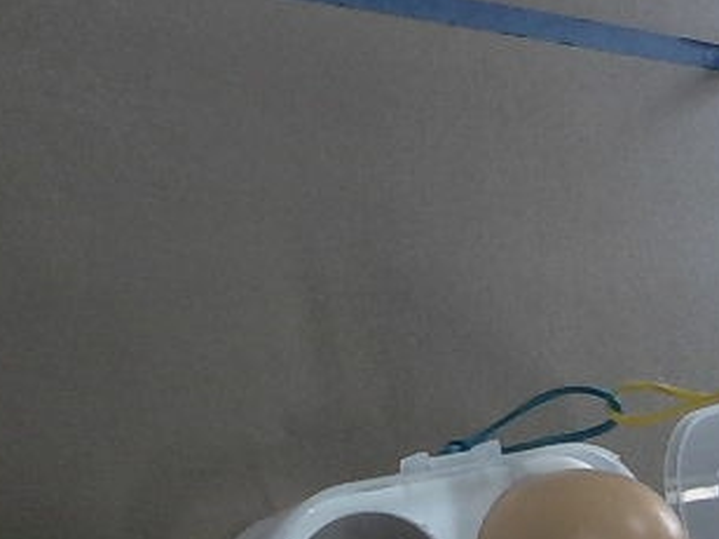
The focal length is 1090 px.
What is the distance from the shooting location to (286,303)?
26.6 cm

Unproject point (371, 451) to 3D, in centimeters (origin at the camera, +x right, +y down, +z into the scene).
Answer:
(0.3, 4.4, 26.4)

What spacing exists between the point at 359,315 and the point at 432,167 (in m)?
0.051

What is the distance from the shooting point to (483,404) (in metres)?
0.284

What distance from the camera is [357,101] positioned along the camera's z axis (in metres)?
0.295

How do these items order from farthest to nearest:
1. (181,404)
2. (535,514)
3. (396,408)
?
(396,408) → (181,404) → (535,514)

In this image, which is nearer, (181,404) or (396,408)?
(181,404)

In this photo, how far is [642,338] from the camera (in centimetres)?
31.8

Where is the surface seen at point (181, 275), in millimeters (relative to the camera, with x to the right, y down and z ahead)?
(-40, 1, 256)

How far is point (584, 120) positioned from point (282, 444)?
0.481ft

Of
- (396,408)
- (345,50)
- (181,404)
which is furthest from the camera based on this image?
(345,50)

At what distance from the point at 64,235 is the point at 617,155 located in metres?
0.173

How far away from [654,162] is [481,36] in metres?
0.071

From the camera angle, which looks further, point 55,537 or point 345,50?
point 345,50

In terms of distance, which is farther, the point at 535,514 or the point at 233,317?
the point at 233,317

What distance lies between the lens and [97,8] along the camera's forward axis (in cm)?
26.7

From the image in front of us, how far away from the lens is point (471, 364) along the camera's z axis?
28.6cm

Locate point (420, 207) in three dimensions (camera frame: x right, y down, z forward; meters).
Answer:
(0.016, -0.017, 0.294)

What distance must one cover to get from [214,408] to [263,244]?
0.043 m

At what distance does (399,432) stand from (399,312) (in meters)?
0.031

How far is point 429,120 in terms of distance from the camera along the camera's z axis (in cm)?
30.5

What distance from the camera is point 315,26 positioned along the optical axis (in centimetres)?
29.6

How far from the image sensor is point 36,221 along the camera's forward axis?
0.244m
